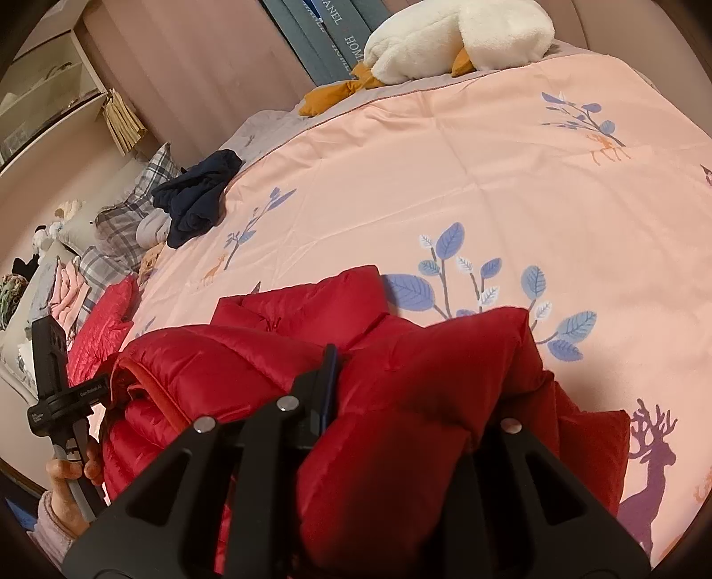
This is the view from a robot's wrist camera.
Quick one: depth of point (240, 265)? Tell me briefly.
The camera is 396 mm from point (240, 265).
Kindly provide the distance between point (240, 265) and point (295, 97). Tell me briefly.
roughly 1107 mm
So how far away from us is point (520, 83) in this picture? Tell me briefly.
Somewhere near 330 mm.
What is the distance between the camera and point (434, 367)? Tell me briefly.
Depth: 79 mm.
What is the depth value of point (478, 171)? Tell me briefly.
That's 266 mm.
